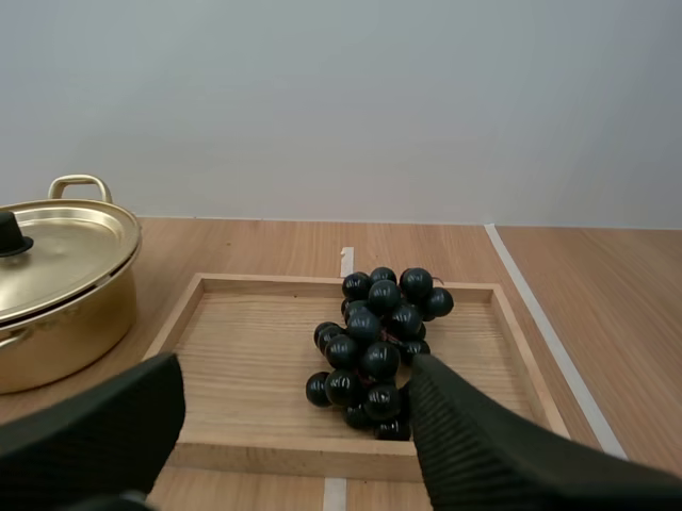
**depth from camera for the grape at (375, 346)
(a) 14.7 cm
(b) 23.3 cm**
b

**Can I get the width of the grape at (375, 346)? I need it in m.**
0.019 m

